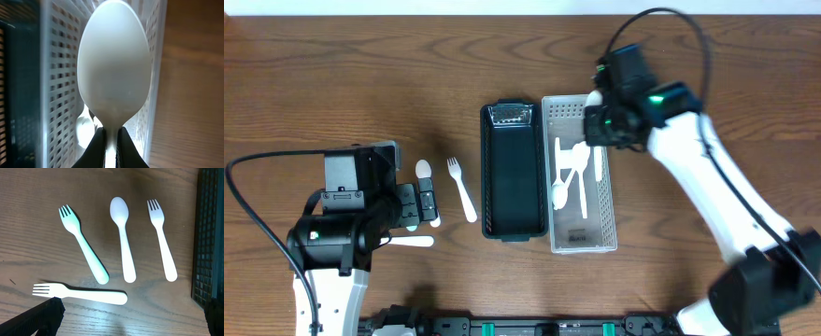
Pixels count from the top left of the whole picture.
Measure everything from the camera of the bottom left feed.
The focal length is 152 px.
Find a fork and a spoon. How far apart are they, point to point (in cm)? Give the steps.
Fork: at (90, 256), depth ~ 27.5 cm
Spoon: at (123, 238), depth ~ 28.2 cm
Offset in the image plane ~ 6.9 cm
Depth offset = 28.2 - 27.5 = 0.7 cm
Total distance = sqrt(offset in the image plane**2 + depth offset**2) = sqrt(6.9**2 + 0.7**2) = 6.9 cm
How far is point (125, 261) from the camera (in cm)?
28.1
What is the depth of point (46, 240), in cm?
27.0
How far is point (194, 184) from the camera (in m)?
0.300
